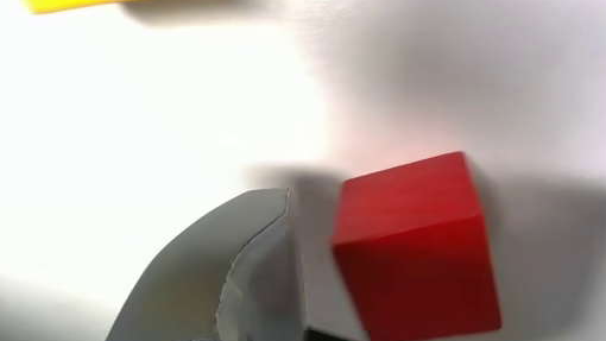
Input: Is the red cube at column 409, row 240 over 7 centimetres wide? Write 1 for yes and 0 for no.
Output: 0
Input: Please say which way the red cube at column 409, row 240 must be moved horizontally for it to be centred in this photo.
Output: Left.
